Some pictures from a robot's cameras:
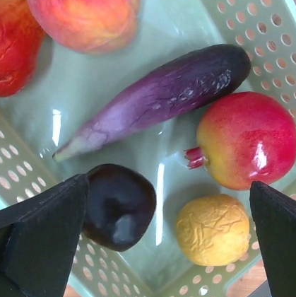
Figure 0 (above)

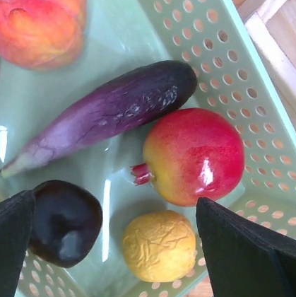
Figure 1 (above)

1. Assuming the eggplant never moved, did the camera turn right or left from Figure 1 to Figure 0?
Left.
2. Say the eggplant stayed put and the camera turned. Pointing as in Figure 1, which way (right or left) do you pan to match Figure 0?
Left.
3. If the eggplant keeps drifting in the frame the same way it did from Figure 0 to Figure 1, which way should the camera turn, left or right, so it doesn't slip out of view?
Left.
